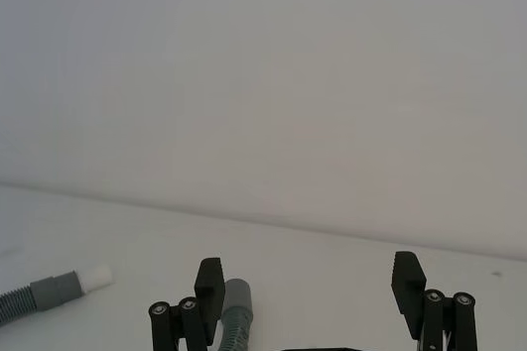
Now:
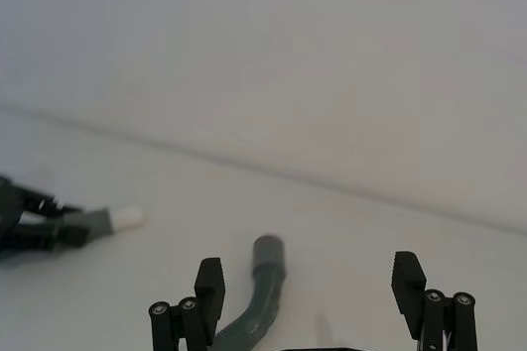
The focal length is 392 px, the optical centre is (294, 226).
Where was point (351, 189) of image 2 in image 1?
[310, 231]
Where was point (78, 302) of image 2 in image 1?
out of view
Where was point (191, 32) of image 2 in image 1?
[148, 99]
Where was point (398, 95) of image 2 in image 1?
[342, 143]
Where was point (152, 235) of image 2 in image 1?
[120, 292]
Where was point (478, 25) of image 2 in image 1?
[402, 80]
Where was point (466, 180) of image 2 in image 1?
[413, 214]
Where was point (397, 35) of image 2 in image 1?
[334, 91]
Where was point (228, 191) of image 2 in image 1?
[193, 243]
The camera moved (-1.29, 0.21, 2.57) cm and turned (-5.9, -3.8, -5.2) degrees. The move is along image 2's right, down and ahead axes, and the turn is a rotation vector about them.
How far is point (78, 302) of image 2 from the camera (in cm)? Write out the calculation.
In image 1: out of view, so can't triangulate
Depth ≈ 30.8 cm
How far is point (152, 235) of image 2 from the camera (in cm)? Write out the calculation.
In image 1: (120, 292)
Lens distortion: small
Corrected for the turn = (120, 292) rotated by (5.9, 3.8, 5.2) degrees = (149, 236)
Disparity in x = 149 - 152 = -3 px, too small to triangulate
Depth ≈ 37.5 cm
